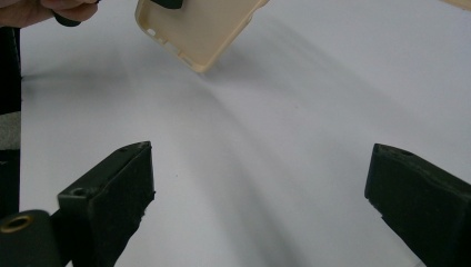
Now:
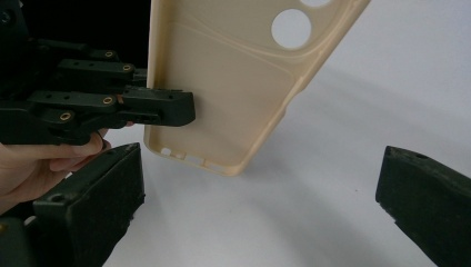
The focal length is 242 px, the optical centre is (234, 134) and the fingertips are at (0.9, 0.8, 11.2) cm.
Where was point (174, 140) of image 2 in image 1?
[159, 23]
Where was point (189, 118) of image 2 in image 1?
[177, 3]
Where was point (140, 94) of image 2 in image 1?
out of view
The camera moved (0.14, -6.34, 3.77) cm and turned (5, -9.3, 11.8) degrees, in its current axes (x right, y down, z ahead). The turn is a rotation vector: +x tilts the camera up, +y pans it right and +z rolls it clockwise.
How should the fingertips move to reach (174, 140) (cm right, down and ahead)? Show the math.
Match in image 1: (159, 23)
Lens distortion: small
With the camera's turn undone = (159, 23) rotated by (-5, 9.3, -11.8) degrees = (185, 64)
Shift in y = 64 - 140 = -76 px
Pixels from centre = 64 - 134 = -70 px
Depth = (focal length * move down - pixels from centre * move ahead) / shift = (242 * (-6.34) - (-70) * 3.77) / (-76) = (-1534.28 - (-263.9)) / (-76) = -1270.38 / (-76) = 16.7 cm
Right of the camera = (x - centre x) * depth / focal length = (174 - 234) * 16.7 / 242 = -4.1 cm
Down from the camera = (y - centre y) * depth / focal length = (140 - 134) * 16.7 / 242 = 0.4 cm
Offset = (right, down, depth) - fingertips = (-4.1, 0.4, 16.7) - (0.9, 0.8, 11.2) = (-5.0, -0.4, 5.5) cm
Between the fingers? no
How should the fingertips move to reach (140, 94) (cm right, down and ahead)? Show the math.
Match in image 1: out of view, so can't triangulate
Depth ~ 13.4 cm
Right of the camera = (x - centre x) * depth / focal length = (140 - 234) * 13.4 / 242 = -5.2 cm
Down from the camera = (y - centre y) * depth / focal length = (94 - 134) * 13.4 / 242 = -2.2 cm
Offset = (right, down, depth) - fingertips = (-5.2, -2.2, 13.4) - (0.9, 0.8, 11.2) = (-6.1, -3.0, 2.2) cm
Between the fingers? no
